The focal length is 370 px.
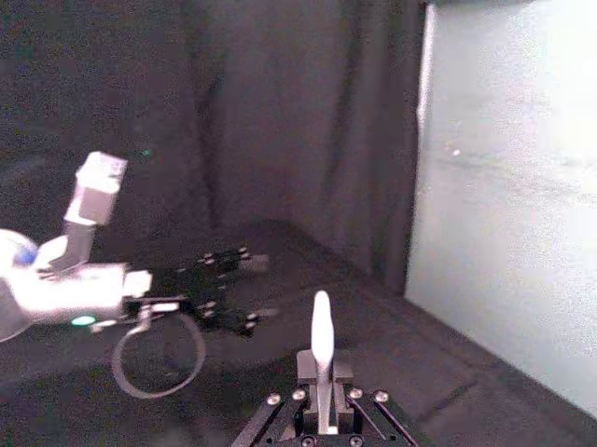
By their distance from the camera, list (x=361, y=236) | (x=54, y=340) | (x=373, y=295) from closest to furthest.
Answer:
(x=54, y=340)
(x=373, y=295)
(x=361, y=236)

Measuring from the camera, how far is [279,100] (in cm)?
80.9

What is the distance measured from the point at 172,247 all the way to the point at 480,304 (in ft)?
2.275

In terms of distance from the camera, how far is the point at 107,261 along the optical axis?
2.409 feet

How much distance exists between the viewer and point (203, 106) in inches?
30.09

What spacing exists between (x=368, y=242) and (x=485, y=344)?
0.358m

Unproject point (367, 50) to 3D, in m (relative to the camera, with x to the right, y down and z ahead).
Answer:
(0.151, -0.380, 0.800)

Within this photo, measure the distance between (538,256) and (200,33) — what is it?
77.7 cm

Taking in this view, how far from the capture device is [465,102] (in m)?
0.759

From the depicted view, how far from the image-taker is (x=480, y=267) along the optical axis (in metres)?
0.802

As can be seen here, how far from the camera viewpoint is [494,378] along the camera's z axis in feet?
1.374

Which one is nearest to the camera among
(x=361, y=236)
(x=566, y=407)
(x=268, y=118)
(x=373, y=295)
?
(x=566, y=407)

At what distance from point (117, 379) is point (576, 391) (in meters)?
0.783

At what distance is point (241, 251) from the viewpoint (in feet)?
1.438

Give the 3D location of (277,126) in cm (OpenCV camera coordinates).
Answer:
(-4.6, -22.3, 83.4)

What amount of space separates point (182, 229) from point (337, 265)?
1.263 feet

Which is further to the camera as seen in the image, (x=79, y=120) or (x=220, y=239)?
(x=220, y=239)

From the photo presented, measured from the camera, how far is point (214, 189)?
33.36 inches

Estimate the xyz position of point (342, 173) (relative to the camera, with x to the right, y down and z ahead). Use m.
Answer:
(0.110, -0.124, 0.905)

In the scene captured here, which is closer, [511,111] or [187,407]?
[187,407]

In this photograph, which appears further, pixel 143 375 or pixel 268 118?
pixel 268 118

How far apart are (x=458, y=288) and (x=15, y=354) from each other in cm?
83.9

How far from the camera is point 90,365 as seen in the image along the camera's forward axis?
0.437 m
